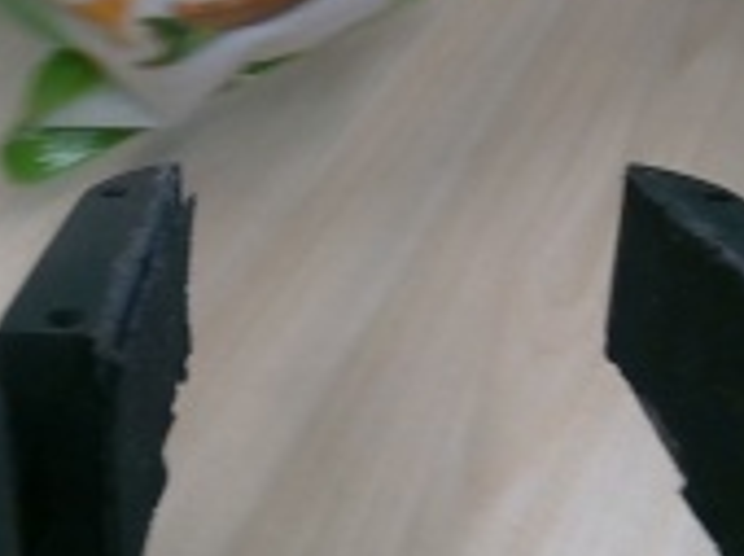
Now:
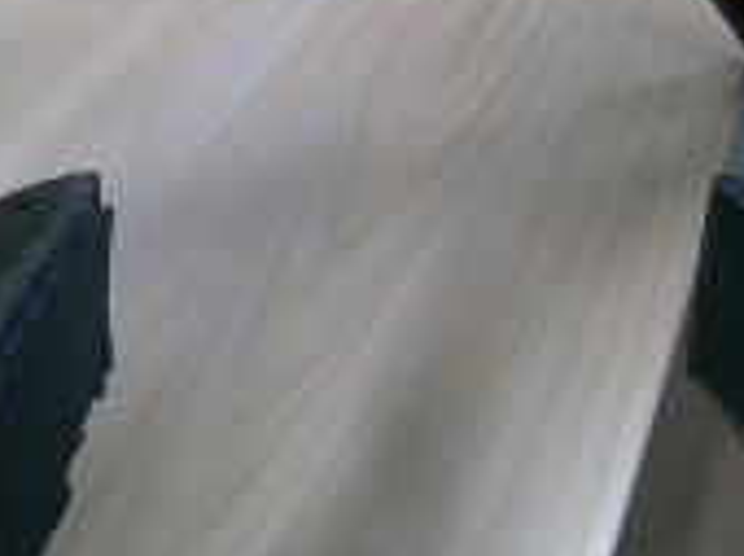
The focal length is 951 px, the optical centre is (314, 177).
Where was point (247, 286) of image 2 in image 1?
[385, 545]
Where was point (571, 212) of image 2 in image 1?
hidden
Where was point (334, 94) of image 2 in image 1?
[463, 308]
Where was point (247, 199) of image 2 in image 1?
[380, 436]
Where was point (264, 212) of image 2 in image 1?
[399, 452]
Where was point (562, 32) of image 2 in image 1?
hidden
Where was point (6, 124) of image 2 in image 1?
hidden
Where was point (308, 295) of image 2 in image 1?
out of view
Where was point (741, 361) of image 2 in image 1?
on the gripper
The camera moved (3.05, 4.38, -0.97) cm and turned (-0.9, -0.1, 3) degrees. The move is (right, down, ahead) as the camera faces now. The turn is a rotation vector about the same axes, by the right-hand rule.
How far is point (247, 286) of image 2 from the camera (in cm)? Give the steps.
Same point in image 1: (385, 545)
Lens distortion: small
With the camera's turn undone = (385, 545) rotated by (0.9, 0.1, -3) degrees = (405, 524)
Parallax in y = 524 - 286 = 238 px
Pixels from centre = 524 - 177 = 347 px
Depth = (focal length * move down - pixels from centre * move ahead) / parallax = (951 * 4.38 - 347 * (-0.97)) / 238 = (4165.38 - (-336.59)) / 238 = 4501.97 / 238 = 18.9 cm
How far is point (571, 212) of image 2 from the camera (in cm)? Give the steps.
Same point in image 1: hidden, so can't triangulate
Depth ~ 20.8 cm
